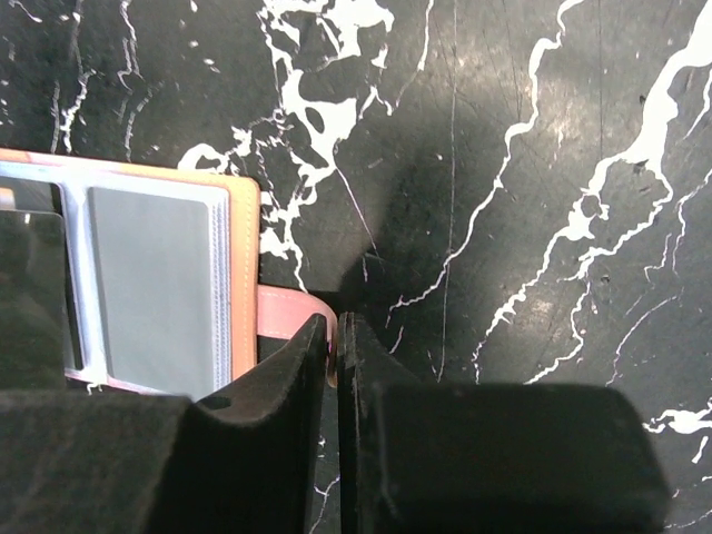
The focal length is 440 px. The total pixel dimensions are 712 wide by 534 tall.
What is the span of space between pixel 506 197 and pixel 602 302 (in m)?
0.048

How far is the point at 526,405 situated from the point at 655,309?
135 mm

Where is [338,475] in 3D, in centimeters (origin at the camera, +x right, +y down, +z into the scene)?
(-0.8, 9.1, 19.3)

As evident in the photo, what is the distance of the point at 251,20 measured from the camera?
0.144m

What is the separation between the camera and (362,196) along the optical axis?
0.503 ft

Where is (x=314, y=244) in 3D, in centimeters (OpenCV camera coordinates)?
(-1.6, -1.0, 16.3)

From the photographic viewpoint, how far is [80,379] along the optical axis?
0.657 feet

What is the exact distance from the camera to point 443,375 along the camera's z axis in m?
0.167

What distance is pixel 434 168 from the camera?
14.5 centimetres

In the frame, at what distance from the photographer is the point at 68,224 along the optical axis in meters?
0.175

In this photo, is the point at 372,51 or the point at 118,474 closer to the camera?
the point at 118,474

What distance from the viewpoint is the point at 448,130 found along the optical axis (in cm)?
14.1

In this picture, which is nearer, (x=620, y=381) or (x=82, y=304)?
(x=620, y=381)

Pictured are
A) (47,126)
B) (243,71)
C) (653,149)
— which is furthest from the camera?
(47,126)

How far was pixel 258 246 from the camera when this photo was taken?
0.167 metres

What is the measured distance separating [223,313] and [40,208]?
8.6 cm

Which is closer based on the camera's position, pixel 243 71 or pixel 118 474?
pixel 118 474

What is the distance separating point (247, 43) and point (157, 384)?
0.465 feet

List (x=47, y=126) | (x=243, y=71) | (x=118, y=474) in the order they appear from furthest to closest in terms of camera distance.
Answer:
(x=47, y=126) > (x=243, y=71) > (x=118, y=474)

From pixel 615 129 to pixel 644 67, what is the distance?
0.058 ft

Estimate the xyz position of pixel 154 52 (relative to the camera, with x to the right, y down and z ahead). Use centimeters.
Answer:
(-7.3, -7.8, 15.5)

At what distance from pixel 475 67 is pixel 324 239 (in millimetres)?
76

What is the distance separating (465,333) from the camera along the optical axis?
0.160m
